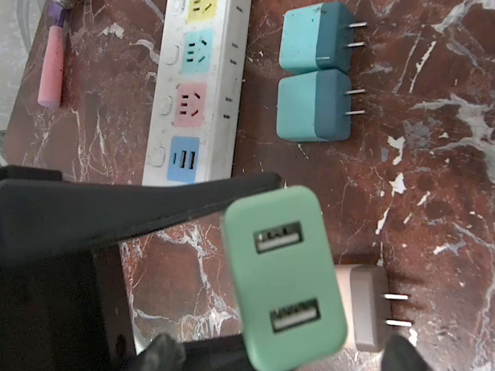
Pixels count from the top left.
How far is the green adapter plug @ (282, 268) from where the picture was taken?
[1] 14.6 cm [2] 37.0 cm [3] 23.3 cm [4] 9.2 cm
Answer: [4] 9.2 cm
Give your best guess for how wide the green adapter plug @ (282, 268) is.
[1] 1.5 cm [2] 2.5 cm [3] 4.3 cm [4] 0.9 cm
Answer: [2] 2.5 cm
